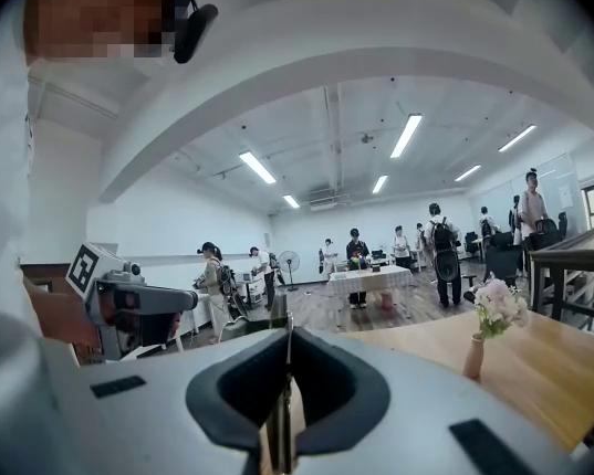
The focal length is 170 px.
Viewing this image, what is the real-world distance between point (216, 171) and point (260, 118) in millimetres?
1573

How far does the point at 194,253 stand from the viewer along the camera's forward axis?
290.5 cm

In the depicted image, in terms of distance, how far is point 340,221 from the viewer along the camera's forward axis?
5.776 m

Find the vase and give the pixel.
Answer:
(475, 358)

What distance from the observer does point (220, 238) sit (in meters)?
3.719

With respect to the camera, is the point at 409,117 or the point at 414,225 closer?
the point at 409,117

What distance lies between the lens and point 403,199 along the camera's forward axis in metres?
5.380

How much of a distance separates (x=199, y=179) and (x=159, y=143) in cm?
260.1

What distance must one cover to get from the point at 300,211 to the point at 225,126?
13.516ft

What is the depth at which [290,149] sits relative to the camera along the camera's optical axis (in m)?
3.142

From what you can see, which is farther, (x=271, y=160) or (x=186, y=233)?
(x=271, y=160)

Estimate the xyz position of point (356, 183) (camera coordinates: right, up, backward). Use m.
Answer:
(2.090, 1.892, -5.575)

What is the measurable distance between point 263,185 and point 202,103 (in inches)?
155.14

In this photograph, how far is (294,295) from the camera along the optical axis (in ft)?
16.064

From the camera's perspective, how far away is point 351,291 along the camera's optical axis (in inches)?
89.92

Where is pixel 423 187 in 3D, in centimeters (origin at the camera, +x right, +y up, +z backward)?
(443.1, 181.9, -501.0)

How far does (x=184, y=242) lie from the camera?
2707 millimetres

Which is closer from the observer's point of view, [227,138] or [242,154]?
[242,154]
